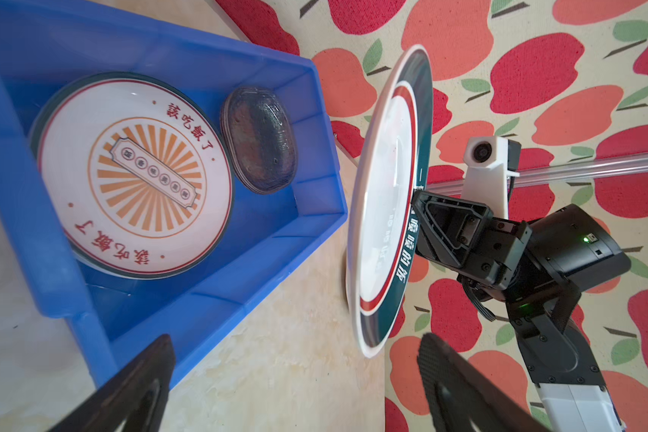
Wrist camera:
Operator: For a straight-on approach to the blue plastic bin seen at (29, 38), what lateral and vertical repositioning does the gripper need first, in inches? Roughly is fine. Number only. Positive means right and up.
Robot: (-7, 4)
Operator: What forward advance puts the fingertips level with the blue plastic bin seen at (29, 38), in inches? Roughly is fine. Number only.
Robot: 5
